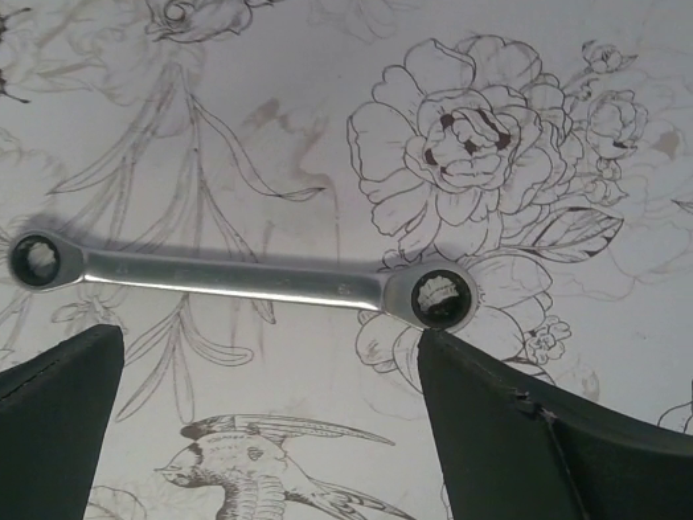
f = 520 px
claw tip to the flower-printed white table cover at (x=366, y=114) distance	149 millimetres
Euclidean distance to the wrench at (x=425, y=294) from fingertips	131 millimetres
